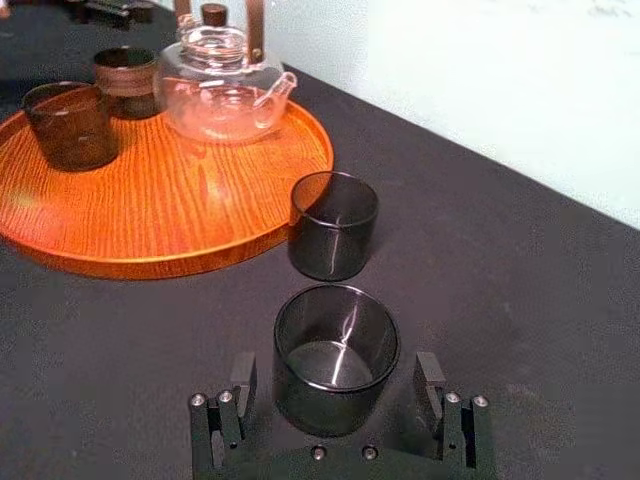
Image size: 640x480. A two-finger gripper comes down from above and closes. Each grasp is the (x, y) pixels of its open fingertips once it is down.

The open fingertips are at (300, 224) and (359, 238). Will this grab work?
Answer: No

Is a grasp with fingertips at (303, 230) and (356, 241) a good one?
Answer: No

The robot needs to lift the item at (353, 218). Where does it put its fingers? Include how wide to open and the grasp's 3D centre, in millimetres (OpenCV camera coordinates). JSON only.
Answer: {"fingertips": [[274, 220], [386, 236]], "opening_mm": 86, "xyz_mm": [6, -13, 302]}

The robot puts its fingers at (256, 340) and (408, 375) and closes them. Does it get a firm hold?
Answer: Yes

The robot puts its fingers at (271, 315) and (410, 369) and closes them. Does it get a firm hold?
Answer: Yes

